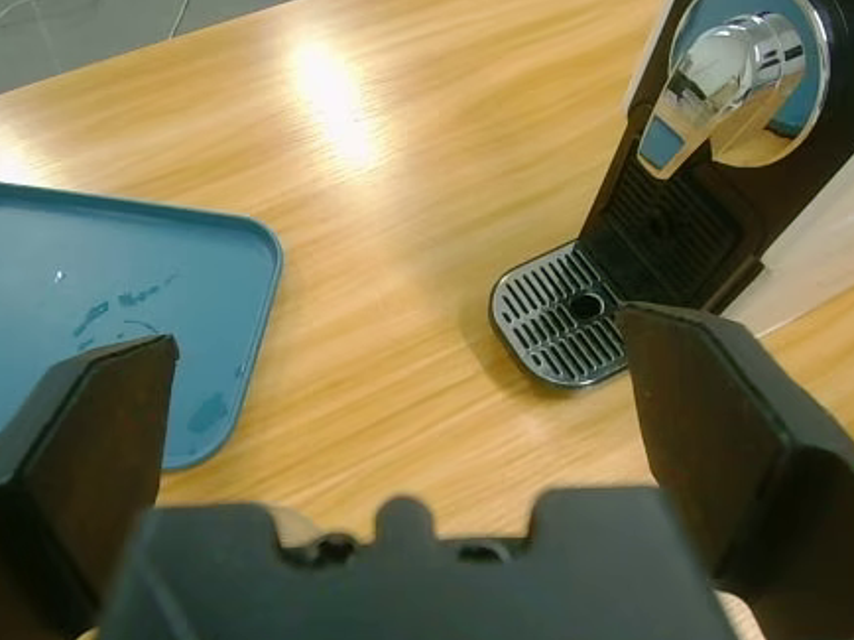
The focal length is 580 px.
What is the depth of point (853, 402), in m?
0.337
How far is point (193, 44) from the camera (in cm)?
45.9
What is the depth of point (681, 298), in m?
0.294
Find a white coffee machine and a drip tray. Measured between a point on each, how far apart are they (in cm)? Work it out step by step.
White coffee machine: pixel (815, 101), depth ≈ 18.6 cm
Drip tray: pixel (553, 308), depth ≈ 33.4 cm
Offset in the image plane ≈ 6.4 cm
Depth offset = 33.4 - 18.6 = 14.8 cm
Total distance = sqrt(offset in the image plane^2 + depth offset^2) = sqrt(6.4^2 + 14.8^2) = 16.1 cm
